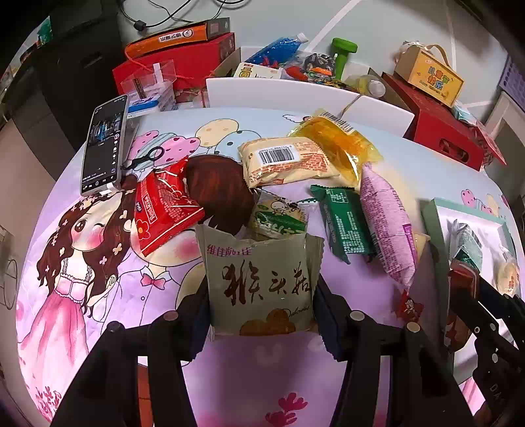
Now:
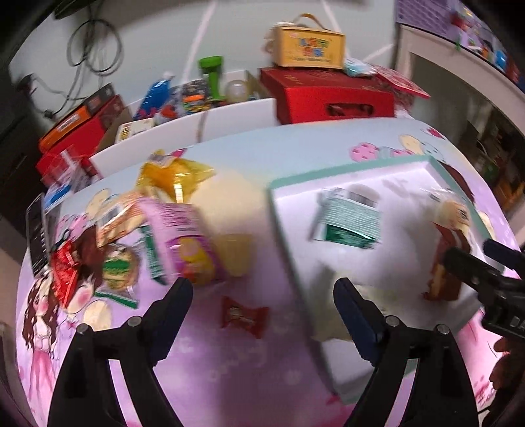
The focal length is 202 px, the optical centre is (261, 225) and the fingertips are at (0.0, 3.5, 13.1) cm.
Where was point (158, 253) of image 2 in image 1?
[387, 232]
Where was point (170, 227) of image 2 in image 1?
[400, 210]
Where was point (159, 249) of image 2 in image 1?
[391, 229]
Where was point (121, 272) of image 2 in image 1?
[290, 232]
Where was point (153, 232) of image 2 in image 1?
[380, 207]
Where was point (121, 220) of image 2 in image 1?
[291, 166]
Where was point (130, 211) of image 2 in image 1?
[304, 162]
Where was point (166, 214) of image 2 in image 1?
[395, 195]
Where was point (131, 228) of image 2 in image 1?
[289, 180]
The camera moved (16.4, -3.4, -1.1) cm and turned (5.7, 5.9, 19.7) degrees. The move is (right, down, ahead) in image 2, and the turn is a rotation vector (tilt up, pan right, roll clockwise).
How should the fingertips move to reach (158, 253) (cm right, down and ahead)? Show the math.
Match in image 1: (387, 232)
Lens distortion: too large to triangulate
Estimated depth ≈ 14.6 cm
Right of the camera ≈ -8.2 cm
Down from the camera ≈ 2.2 cm
Offset = (right, down, depth) − fingertips = (-8.2, 2.2, 14.6) − (0.0, 3.5, 13.1) = (-8.2, -1.3, 1.5) cm
Would the fingertips close on that exact spot? no
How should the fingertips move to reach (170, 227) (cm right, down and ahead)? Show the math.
Match in image 1: (400, 210)
Lens distortion: too large to triangulate
Estimated depth ≈ 15.7 cm
Right of the camera ≈ -7.7 cm
Down from the camera ≈ 0.1 cm
Offset = (right, down, depth) − fingertips = (-7.7, 0.1, 15.7) − (0.0, 3.5, 13.1) = (-7.7, -3.4, 2.6) cm
Would the fingertips close on that exact spot? no
